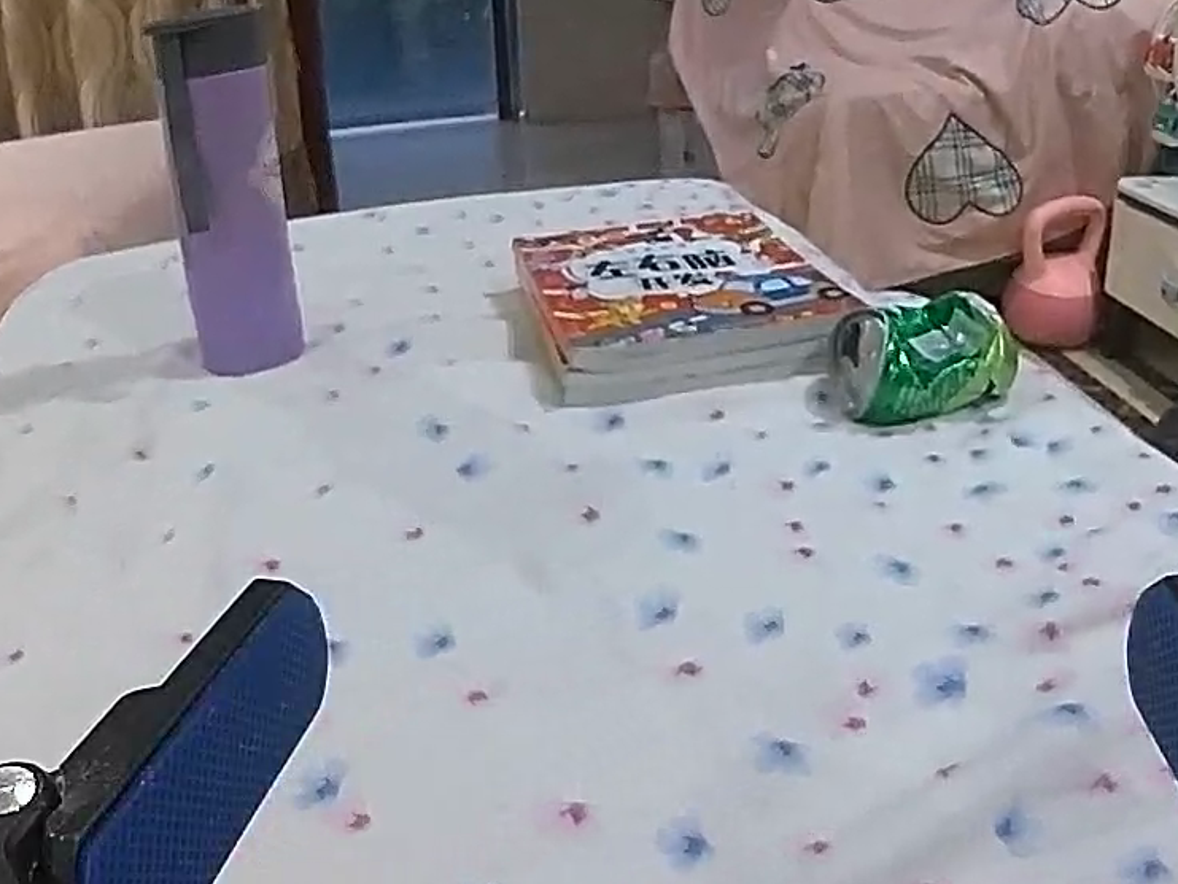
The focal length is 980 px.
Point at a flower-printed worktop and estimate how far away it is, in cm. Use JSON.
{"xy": [608, 612], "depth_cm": 32.2}
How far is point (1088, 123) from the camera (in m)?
1.585
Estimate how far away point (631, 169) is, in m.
3.039
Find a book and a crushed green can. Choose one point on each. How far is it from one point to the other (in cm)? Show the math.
Book: at (679, 294), depth ≈ 52.3 cm
Crushed green can: at (921, 358), depth ≈ 45.2 cm
Gap in the image plane ≈ 11.9 cm
Depth gap = 52.3 - 45.2 = 7.1 cm
Total distance = √(gap in the image plane² + depth gap²) = √(11.9² + 7.1²) = 13.9 cm
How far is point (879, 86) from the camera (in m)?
1.576
